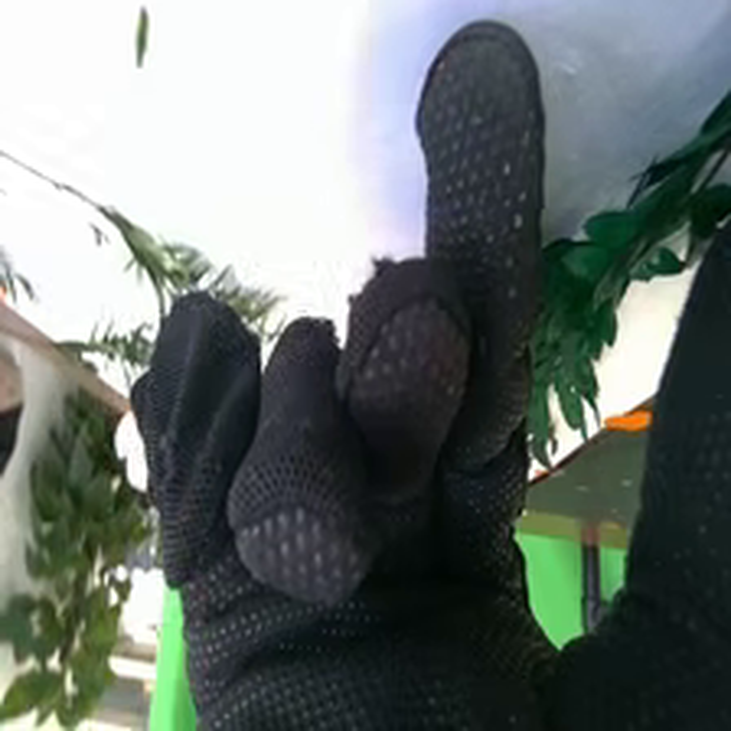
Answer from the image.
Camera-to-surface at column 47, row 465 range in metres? 2.42 m.
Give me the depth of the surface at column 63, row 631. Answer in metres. 2.47 m.
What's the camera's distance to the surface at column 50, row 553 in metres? 2.36 m.
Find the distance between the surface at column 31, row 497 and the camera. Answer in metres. 2.39 m.
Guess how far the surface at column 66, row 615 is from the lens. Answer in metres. 2.50 m.
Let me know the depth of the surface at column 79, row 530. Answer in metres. 2.43 m.
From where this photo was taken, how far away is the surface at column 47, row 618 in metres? 2.39 m.
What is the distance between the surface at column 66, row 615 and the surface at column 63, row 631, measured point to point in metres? 0.06 m.
